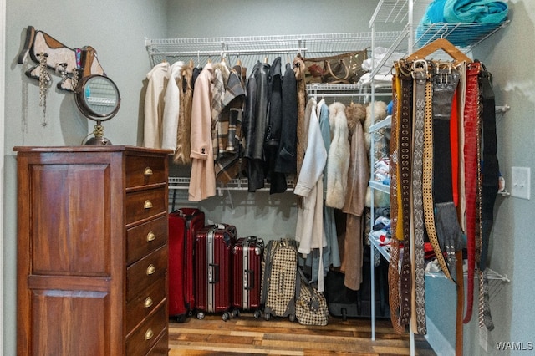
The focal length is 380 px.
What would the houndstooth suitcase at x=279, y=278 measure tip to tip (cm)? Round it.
53
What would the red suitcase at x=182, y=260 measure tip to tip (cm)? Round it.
78
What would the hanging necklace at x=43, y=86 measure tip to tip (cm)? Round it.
33
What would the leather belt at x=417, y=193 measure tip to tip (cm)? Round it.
111
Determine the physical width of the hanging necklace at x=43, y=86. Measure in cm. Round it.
5
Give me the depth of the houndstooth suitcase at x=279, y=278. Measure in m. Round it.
2.64
